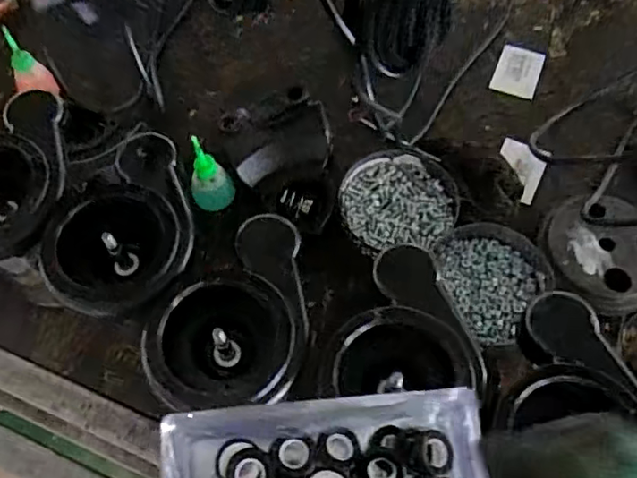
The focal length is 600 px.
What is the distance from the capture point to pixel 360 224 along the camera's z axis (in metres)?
0.676

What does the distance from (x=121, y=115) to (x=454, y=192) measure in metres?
0.406

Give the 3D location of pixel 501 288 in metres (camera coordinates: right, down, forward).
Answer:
(0.194, 0.053, 0.635)

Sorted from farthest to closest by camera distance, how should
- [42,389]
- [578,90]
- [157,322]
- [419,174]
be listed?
[578,90] → [419,174] → [42,389] → [157,322]

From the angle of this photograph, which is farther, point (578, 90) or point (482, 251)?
point (578, 90)

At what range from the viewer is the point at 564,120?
0.746m

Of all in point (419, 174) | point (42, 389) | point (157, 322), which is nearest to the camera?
point (157, 322)

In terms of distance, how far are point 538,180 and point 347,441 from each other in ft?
1.566

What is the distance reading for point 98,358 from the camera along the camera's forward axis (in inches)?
24.85

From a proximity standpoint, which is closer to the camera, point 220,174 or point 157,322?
point 157,322

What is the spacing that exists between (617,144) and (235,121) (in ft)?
1.499

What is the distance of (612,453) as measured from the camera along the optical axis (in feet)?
0.818

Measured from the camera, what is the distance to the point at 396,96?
30.02 inches

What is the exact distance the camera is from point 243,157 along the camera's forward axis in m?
0.678

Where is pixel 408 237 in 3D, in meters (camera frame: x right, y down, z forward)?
(0.100, -0.001, 0.665)

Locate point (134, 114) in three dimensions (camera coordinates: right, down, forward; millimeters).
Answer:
(-224, -152, 732)

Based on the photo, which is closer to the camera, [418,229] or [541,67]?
[418,229]

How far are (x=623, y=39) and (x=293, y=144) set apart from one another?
0.486 m

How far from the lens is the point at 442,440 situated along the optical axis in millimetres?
341

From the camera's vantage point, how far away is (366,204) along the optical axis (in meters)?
0.687

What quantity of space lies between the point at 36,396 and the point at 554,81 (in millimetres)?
722

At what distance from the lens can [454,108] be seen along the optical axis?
0.758m

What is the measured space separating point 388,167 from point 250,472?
0.454 metres
